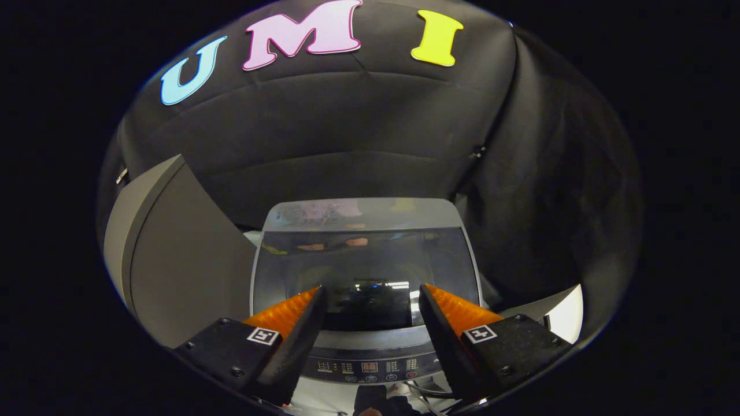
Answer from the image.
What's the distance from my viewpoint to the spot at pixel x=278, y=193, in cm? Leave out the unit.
70.9
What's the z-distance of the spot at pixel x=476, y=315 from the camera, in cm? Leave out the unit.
8.9
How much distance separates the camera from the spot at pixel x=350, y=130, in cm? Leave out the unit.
55.2
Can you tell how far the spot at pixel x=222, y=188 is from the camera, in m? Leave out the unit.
0.618
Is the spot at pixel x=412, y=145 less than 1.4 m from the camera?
Yes.
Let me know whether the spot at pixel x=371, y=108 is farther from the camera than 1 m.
No.
